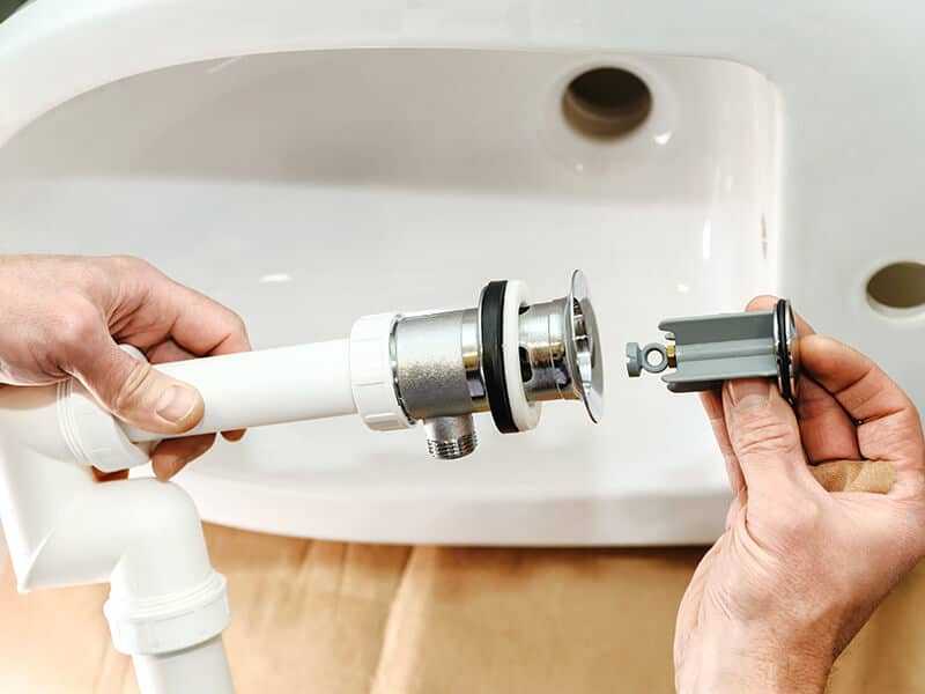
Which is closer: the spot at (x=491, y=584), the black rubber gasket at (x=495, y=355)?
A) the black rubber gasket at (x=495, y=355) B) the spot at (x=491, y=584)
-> A) the black rubber gasket at (x=495, y=355)
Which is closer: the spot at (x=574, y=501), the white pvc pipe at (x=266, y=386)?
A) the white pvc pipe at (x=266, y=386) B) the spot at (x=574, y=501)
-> A) the white pvc pipe at (x=266, y=386)
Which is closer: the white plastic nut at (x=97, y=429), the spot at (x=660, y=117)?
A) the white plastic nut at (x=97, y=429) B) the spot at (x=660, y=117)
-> A) the white plastic nut at (x=97, y=429)
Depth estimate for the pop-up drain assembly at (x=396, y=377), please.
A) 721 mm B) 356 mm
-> A) 721 mm
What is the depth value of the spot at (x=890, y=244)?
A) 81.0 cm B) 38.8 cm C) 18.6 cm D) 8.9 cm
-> A) 81.0 cm
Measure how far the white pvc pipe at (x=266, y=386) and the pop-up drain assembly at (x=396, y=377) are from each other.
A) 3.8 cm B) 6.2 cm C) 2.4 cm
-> B) 6.2 cm
